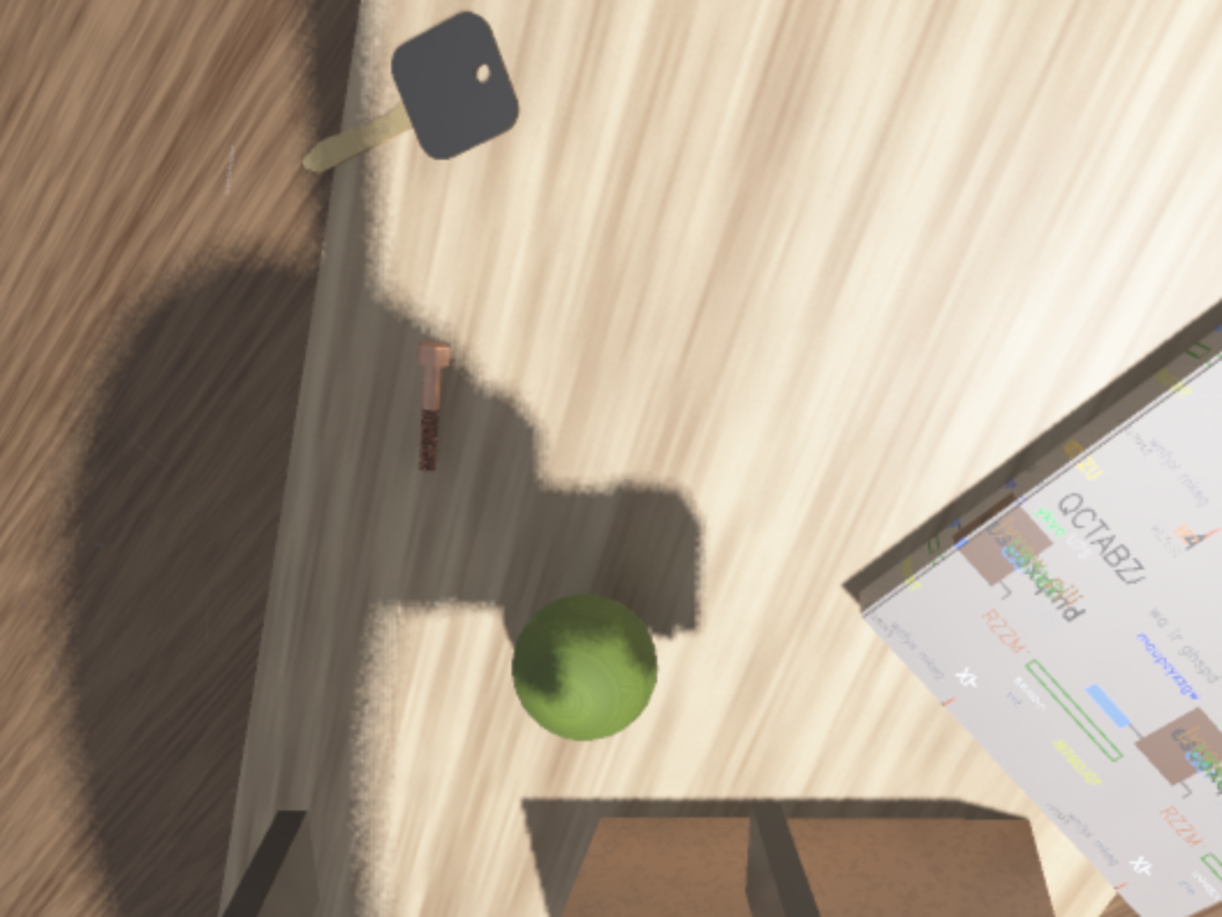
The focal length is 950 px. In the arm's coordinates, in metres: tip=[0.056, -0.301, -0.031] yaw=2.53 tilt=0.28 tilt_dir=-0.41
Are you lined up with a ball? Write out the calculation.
Ball: at (584, 668)
Spot straight below the gripper: (611, 689)
Gap right in the image ≈ -0.007 m
Gap up in the image ≈ 0.006 m
Image right, in the arm's axes = (cos(yaw), sin(yaw)) = (cos(2.53), sin(2.53)) = (-0.819, 0.574)
Image up, in the arm's axes = (-sin(yaw), cos(yaw)) = (-0.574, -0.819)
Move = gap right × image right + gap up × image up = -0.007 × (-0.819, 0.574) + 0.006 × (-0.574, -0.819) = (0.002, -0.009) m
New position = tip + move = (0.056, -0.301) + (0.002, -0.009) = (0.058, -0.310) m
Distance to move = √(0.002² + (-0.009)²) = 0.009 m
Lined up (within 0.02 m)? 0.009 < 0.02, so yes
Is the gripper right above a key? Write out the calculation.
Key: at (436, 96)
Spot straight below the gripper: (611, 689)
Gap right in the image ≈ -0.051 m
Gap up in the image ≈ 0.138 m
Image right, in the arm's axes = (cos(yaw), sin(yaw)) = (cos(2.53), sin(2.53)) = (-0.819, 0.574)
Image up, in the arm's axes = (-sin(yaw), cos(yaw)) = (-0.574, -0.819)
Move = gap right × image right + gap up × image up = -0.051 × (-0.819, 0.574) + 0.138 × (-0.574, -0.819) = (-0.037, -0.142) m
New position = tip + move = (0.056, -0.301) + (-0.037, -0.142) = (0.019, -0.443) m
Distance to move = √((-0.037)² + (-0.142)²) = 0.147 m
Lined up (within 0.02 m)? 0.147 ≥ 0.02, so no
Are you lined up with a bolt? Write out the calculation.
Bolt: at (431, 399)
Spot straight below the gripper: (611, 689)
Gap right in the image ≈ -0.058 m
Gap up in the image ≈ 0.065 m
Image right, in the arm's axes = (cos(yaw), sin(yaw)) = (cos(2.53), sin(2.53)) = (-0.819, 0.574)
Image up, in the arm's axes = (-sin(yaw), cos(yaw)) = (-0.574, -0.819)
Move = gap right × image right + gap up × image up = -0.058 × (-0.819, 0.574) + 0.065 × (-0.574, -0.819) = (0.010, -0.087) m
New position = tip + move = (0.056, -0.301) + (0.010, -0.087) = (0.066, -0.388) m
Distance to move = √(0.010² + (-0.087)²) = 0.088 m
Lined up (within 0.02 m)? 0.088 ≥ 0.02, so no
